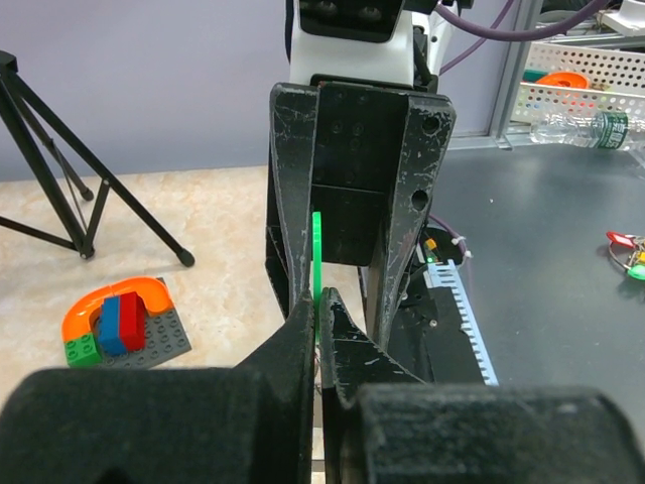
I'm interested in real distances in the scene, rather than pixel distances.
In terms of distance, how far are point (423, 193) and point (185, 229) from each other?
0.546m

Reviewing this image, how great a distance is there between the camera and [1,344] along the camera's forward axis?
0.532 m

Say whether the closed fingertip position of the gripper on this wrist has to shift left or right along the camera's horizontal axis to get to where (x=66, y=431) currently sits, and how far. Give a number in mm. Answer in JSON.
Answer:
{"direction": "left", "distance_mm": 18}

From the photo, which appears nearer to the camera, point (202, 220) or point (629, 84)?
point (202, 220)

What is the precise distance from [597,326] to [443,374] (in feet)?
0.666

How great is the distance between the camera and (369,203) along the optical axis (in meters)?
0.221

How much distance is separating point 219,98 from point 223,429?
0.800m

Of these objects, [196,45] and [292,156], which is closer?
[292,156]

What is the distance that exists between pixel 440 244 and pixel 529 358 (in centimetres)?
19.9

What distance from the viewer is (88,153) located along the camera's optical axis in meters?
0.503

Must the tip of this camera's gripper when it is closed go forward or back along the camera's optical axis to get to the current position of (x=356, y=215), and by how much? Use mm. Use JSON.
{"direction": "forward", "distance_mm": 76}

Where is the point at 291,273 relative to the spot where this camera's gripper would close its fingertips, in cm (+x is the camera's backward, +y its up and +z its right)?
(-4.4, 0.5, -1.3)

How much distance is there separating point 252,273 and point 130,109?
407 mm

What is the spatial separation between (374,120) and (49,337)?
20.66 inches

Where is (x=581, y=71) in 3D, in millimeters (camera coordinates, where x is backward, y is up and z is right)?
(-935, 369, 559)

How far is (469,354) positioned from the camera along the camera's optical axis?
0.493 metres

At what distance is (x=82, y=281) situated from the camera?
603 mm

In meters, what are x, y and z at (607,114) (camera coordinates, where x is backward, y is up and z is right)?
(-0.760, 0.224, 0.500)

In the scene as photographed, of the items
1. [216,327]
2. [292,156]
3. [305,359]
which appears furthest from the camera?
[216,327]

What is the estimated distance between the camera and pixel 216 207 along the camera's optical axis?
0.714 metres

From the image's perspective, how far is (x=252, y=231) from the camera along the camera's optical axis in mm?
666

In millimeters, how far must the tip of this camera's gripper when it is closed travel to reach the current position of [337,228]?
86

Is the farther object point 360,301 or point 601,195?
point 601,195

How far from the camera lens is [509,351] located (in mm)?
497

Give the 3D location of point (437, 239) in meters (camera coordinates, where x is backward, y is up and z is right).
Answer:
(-0.634, 0.004, 0.168)

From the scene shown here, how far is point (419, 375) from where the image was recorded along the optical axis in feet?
1.580

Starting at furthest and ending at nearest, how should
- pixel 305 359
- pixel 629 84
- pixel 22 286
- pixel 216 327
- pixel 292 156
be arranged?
1. pixel 629 84
2. pixel 22 286
3. pixel 216 327
4. pixel 292 156
5. pixel 305 359
